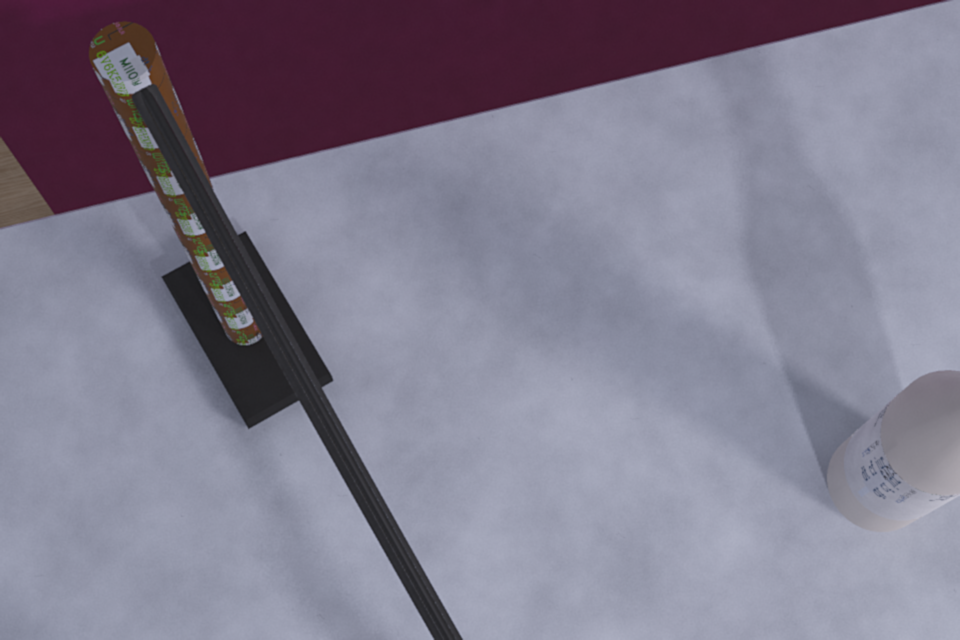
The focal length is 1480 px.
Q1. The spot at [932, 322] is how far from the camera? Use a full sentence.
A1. The depth of the spot at [932, 322] is 905 millimeters.

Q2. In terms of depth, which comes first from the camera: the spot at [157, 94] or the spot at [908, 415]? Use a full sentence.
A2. When the spot at [157, 94] and the spot at [908, 415] are compared by distance to the camera, the closer is the spot at [157, 94].

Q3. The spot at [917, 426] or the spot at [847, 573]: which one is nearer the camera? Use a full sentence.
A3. From the camera's viewpoint, the closer of the spot at [917, 426] and the spot at [847, 573] is the spot at [917, 426].

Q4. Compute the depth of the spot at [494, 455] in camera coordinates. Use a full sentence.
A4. Measured from the camera, the spot at [494, 455] is 876 millimeters away.

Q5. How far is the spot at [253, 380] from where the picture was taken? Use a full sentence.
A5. Looking through the camera, the spot at [253, 380] is about 871 millimeters away.

